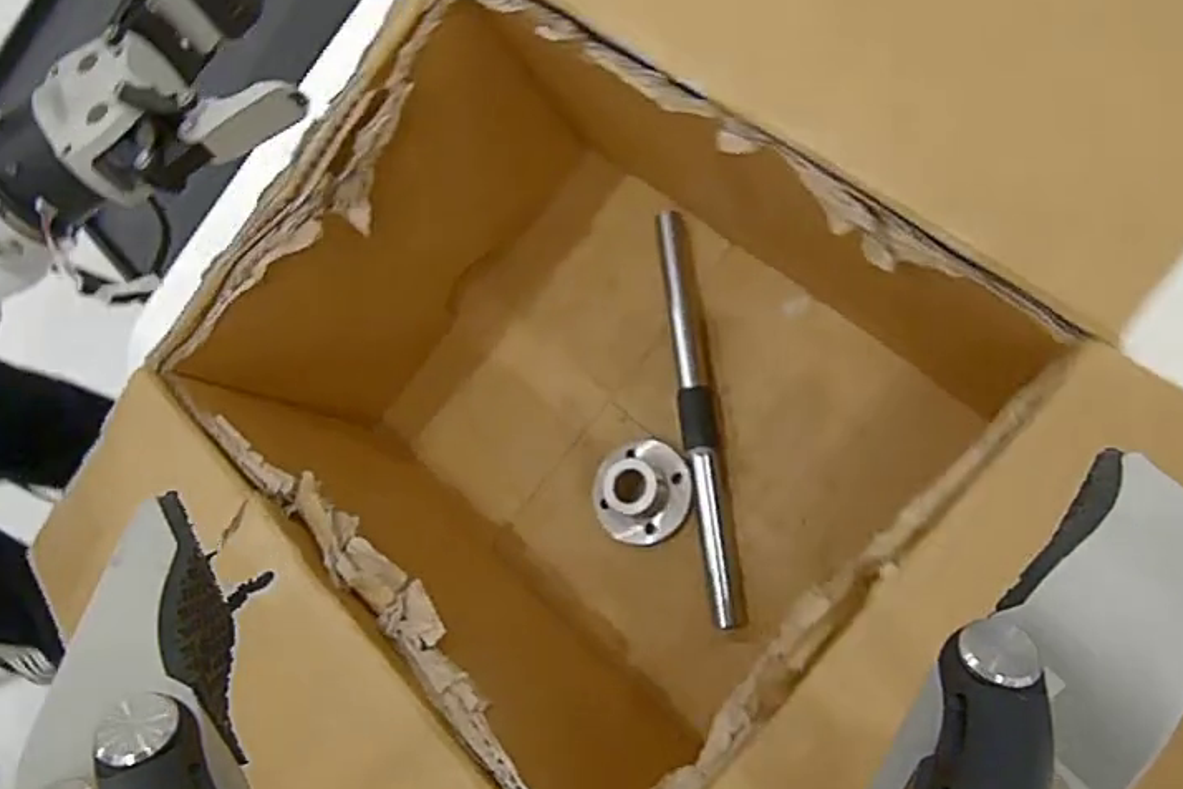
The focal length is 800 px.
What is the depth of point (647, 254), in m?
0.455
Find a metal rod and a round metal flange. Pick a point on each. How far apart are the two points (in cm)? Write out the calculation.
Metal rod: at (691, 378), depth ≈ 41.4 cm
Round metal flange: at (640, 488), depth ≈ 42.6 cm
Offset across the image ≈ 6.3 cm
Depth offset = 42.6 - 41.4 = 1.2 cm
Total distance = sqrt(offset across the image^2 + depth offset^2) = sqrt(6.3^2 + 1.2^2) = 6.4 cm
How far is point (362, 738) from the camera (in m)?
0.290
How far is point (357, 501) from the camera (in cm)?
37.2
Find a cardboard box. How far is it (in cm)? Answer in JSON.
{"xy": [935, 123], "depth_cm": 24.6}
